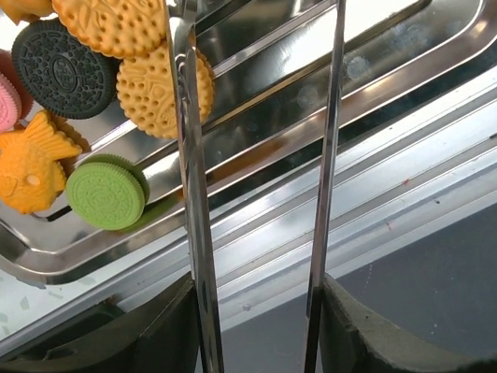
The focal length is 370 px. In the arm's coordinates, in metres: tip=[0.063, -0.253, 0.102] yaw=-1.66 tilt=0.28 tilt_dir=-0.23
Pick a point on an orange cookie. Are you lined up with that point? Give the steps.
Orange cookie: at (121, 23)
Where the gripper would land: (258, 181)
Gap right in the image: about -0.058 m
Gap up in the image: about 0.086 m
Image right, in the arm's axes = (cos(yaw), sin(yaw)) = (cos(-1.66), sin(-1.66)) = (-0.089, -0.996)
Image up, in the arm's axes = (-sin(yaw), cos(yaw)) = (0.996, -0.089)
Move = gap right * image right + gap up * image up = -0.058 * (-0.089, -0.996) + 0.086 * (0.996, -0.089) = (0.091, 0.050) m
New position = tip + move = (0.063, -0.253) + (0.091, 0.050) = (0.154, -0.203) m
Length of the move = sqrt(0.091^2 + 0.050^2) = 0.104 m
Lined up (within 0.02 m)? 0.104 >= 0.02, so no
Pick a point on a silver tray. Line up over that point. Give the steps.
Silver tray: at (265, 42)
Where the gripper would land: (258, 181)
Gap right in the image: about 0.005 m
Gap up in the image: about 0.076 m
Image right, in the arm's axes = (cos(yaw), sin(yaw)) = (cos(-1.66), sin(-1.66)) = (-0.089, -0.996)
Image up, in the arm's axes = (-sin(yaw), cos(yaw)) = (0.996, -0.089)
Move = gap right * image right + gap up * image up = 0.005 * (-0.089, -0.996) + 0.076 * (0.996, -0.089) = (0.075, -0.012) m
New position = tip + move = (0.063, -0.253) + (0.075, -0.012) = (0.138, -0.265) m
Length of the move = sqrt(0.075^2 + (-0.012)^2) = 0.076 m
Already lined up (within 0.02 m)? 0.076 >= 0.02, so no
